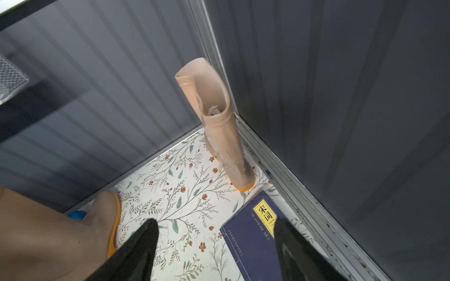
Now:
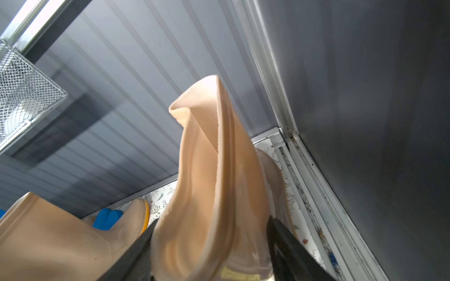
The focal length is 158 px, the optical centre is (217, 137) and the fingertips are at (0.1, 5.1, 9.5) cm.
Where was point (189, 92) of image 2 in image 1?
[188, 66]
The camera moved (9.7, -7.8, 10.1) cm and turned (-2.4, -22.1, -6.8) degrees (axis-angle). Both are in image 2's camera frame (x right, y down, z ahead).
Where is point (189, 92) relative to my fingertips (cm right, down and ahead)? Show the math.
In image 1: (188, 66)
Lens distortion: small
Corrected for the turn = (188, 66) rotated by (2.4, 22.1, 6.8) degrees = (259, 57)
Parallax in x = 259 - 189 = 70 px
Pixels from centre = 259 - 217 = 42 px
Depth = (focal length × move right - pixels from centre × move ahead) / parallax = (158 × 9.7 - 42 × 10.1) / 70 = (1532.6 - 424.2) / 70 = 1108.4 / 70 = 15.8 cm
Right of the camera ≈ -2.9 cm
Down from the camera ≈ -4.3 cm
Offset = (right, down, depth) - fingertips = (-2.9, -4.3, 15.8) - (0.1, 5.1, 9.5) = (-3.0, -9.4, 6.3) cm
Between the fingers? no
